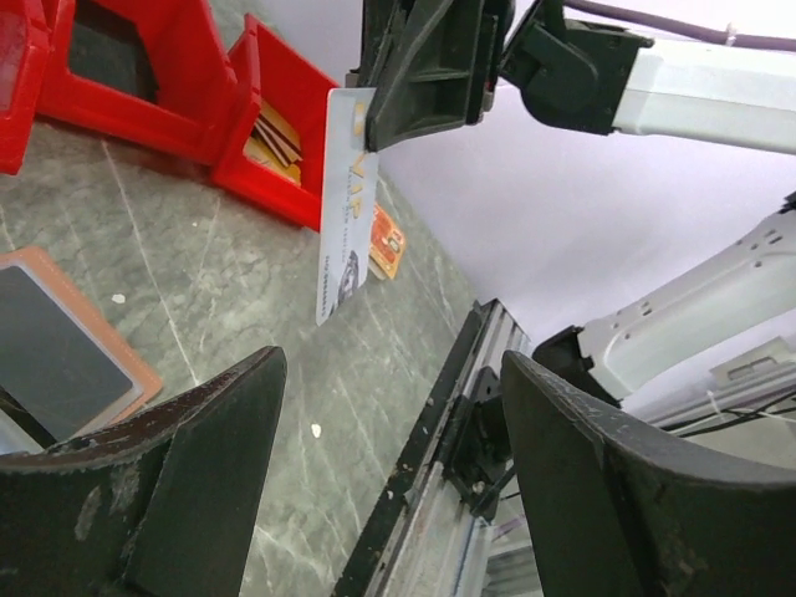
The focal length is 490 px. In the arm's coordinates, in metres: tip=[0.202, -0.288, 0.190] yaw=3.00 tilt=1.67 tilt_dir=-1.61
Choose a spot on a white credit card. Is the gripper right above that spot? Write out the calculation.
White credit card: pixel (350, 167)
Spot straight below the gripper: (137, 535)
Gap right in the picture ~ -0.037 m (measured parallel to the ground, though from here the point appears right of the landing spot)
Gap up in the picture ~ 0.066 m
Picture right, in the arm's axes = (cos(yaw), sin(yaw)) = (cos(3.00), sin(3.00)) = (-0.990, 0.141)
Picture up, in the arm's axes = (-sin(yaw), cos(yaw)) = (-0.141, -0.990)
Move = gap right * picture right + gap up * picture up = -0.037 * (-0.990, 0.141) + 0.066 * (-0.141, -0.990) = (0.027, -0.071) m
New position = tip + move = (0.202, -0.288) + (0.027, -0.071) = (0.229, -0.359) m
Distance to move = sqrt(0.027**2 + (-0.071)**2) = 0.076 m
Lined up (within 0.02 m)? 0.076 >= 0.02, so no
